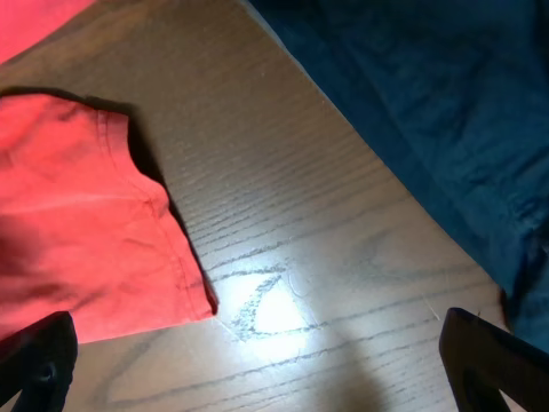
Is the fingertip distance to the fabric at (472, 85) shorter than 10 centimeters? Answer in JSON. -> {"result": false}
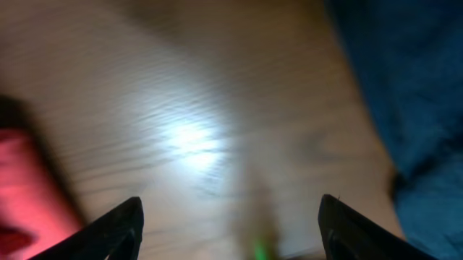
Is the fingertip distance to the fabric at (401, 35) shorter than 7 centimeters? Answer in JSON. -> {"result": false}
